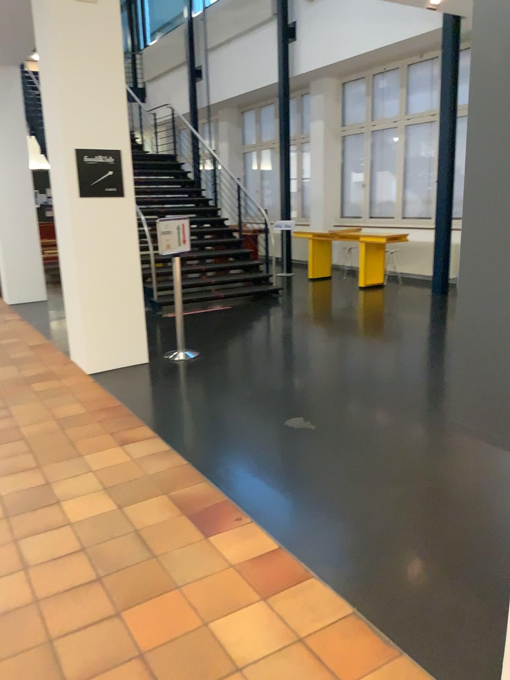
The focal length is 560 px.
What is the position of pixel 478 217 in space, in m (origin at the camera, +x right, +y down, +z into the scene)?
(0.56, -0.29, 1.42)

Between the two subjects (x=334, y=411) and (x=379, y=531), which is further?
(x=334, y=411)

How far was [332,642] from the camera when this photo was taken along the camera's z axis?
1971 mm

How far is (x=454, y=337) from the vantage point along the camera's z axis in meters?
1.52

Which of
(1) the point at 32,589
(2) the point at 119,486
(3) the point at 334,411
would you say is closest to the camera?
(1) the point at 32,589

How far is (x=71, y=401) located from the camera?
14.7 feet

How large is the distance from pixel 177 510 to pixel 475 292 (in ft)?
6.46

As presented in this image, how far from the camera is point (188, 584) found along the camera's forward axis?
2293mm

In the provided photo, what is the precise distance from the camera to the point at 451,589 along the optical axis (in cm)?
222

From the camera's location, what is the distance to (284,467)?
10.8 feet

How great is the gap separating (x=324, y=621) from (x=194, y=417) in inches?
87.3

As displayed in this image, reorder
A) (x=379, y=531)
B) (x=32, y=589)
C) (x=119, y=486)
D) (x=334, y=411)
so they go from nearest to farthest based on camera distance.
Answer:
(x=32, y=589) → (x=379, y=531) → (x=119, y=486) → (x=334, y=411)

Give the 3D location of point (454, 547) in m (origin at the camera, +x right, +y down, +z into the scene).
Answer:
(0.88, 0.95, 2.49)

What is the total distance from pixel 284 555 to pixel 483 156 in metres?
1.82

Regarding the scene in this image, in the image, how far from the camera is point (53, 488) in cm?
311

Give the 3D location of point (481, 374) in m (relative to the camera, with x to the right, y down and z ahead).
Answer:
(0.59, 0.11, 1.48)

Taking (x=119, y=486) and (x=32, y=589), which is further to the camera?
(x=119, y=486)

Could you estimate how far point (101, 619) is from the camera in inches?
83.4

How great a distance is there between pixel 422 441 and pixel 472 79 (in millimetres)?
2609

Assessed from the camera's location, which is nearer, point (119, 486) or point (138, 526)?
point (138, 526)

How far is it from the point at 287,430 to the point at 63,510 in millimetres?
1535

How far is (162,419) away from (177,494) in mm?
1149

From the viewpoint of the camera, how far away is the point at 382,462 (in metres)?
3.31
